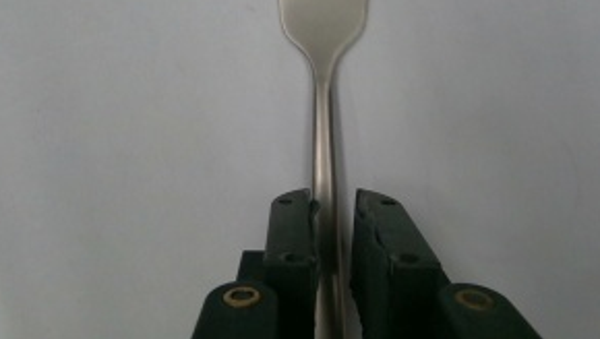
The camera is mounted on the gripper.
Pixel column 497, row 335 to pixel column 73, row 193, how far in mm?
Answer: 112 mm
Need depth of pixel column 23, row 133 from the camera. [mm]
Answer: 126 mm
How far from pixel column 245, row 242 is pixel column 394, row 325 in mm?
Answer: 57 mm
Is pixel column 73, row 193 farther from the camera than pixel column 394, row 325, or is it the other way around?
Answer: Pixel column 73, row 193
